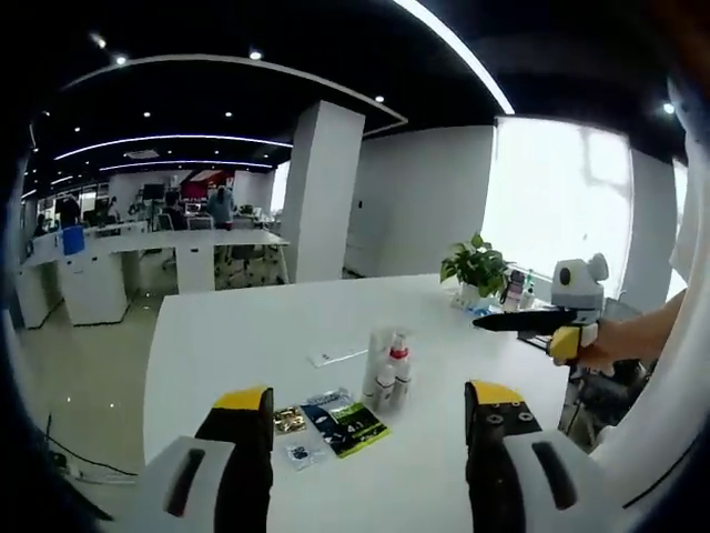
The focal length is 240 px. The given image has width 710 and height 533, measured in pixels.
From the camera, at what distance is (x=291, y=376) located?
0.490 m

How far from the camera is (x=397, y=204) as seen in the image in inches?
124.02

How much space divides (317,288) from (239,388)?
73.0cm

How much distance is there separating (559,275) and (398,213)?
3.080m

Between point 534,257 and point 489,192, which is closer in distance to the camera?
point 534,257

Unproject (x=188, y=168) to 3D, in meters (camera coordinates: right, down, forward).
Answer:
(-4.561, -2.910, 4.220)

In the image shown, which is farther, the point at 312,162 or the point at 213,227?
the point at 213,227

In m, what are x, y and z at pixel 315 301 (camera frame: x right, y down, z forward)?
(-0.203, 0.083, 0.948)

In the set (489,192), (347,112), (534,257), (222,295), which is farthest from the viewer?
(347,112)

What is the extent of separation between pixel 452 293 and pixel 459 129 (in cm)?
229.8

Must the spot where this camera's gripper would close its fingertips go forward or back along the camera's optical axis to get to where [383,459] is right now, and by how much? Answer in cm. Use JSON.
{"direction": "forward", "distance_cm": 19.0}

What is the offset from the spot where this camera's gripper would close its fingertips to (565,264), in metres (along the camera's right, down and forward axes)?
(0.268, -0.072, 0.102)

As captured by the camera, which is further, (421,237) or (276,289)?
(421,237)

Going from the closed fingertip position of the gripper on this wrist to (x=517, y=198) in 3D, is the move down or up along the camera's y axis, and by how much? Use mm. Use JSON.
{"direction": "up", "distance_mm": 932}

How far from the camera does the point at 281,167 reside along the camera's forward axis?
4.931 metres

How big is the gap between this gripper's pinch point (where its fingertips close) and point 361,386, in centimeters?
41.7

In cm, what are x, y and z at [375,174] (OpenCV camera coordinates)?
(16.3, -166.8, 341.9)

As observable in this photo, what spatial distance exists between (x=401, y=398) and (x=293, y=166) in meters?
3.051

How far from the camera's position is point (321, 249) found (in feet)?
9.438

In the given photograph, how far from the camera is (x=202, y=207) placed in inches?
131.31

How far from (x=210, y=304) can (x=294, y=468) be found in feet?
2.290

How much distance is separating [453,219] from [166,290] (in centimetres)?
374.9

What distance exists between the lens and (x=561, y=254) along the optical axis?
1694 millimetres

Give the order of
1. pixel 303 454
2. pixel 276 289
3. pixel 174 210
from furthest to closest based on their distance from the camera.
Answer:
pixel 174 210, pixel 276 289, pixel 303 454

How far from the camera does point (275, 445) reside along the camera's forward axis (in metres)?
0.305

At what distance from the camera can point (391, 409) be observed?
1.433 ft

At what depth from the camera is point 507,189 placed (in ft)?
6.780
